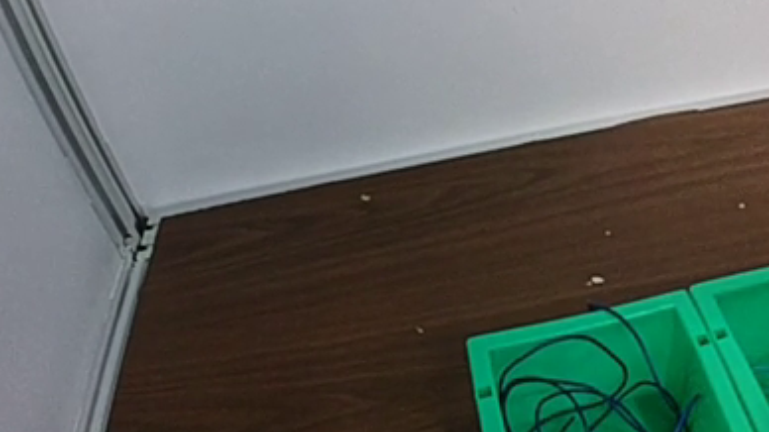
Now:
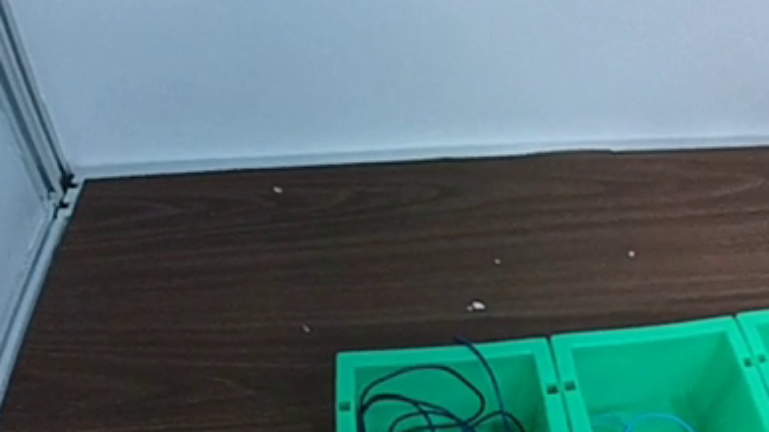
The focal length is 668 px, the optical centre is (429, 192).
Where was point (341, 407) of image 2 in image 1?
[481, 394]
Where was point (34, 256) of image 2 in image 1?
[119, 301]
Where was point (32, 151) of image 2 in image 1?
[103, 198]
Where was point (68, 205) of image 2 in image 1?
[146, 247]
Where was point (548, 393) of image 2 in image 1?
[699, 345]
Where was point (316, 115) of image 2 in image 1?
[393, 118]
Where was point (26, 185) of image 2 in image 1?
[100, 234]
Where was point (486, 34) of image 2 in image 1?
[556, 7]
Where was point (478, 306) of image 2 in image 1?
[598, 280]
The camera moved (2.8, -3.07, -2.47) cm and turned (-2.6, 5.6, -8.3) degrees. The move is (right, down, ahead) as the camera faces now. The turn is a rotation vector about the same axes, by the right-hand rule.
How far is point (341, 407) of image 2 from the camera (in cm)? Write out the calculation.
Same point in image 1: (481, 394)
Lens distortion: too large to triangulate
Depth ≈ 34.0 cm
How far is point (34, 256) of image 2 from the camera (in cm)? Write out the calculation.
Same point in image 1: (119, 301)
Lens distortion: too large to triangulate
Depth ≈ 52.5 cm
